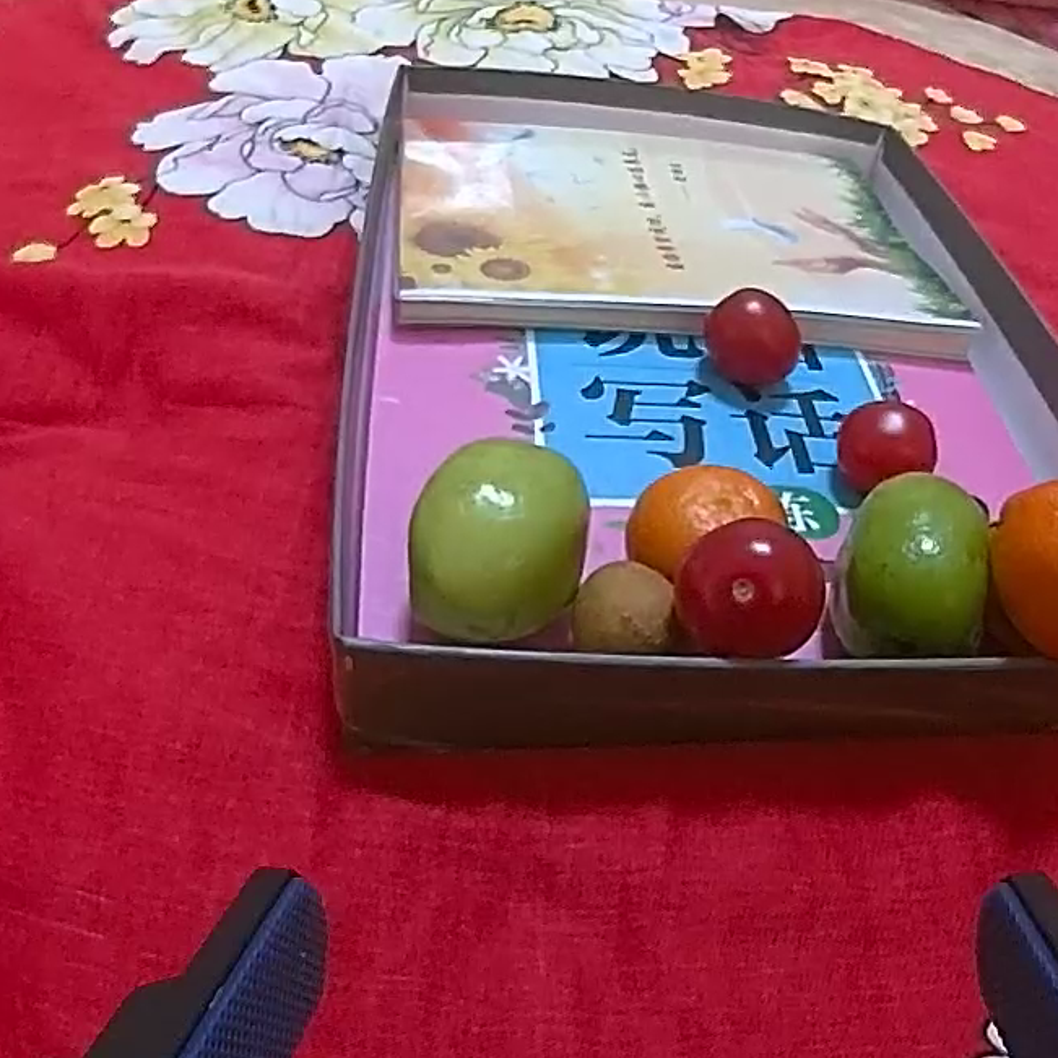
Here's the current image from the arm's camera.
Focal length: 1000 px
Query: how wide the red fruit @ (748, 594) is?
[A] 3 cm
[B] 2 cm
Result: A
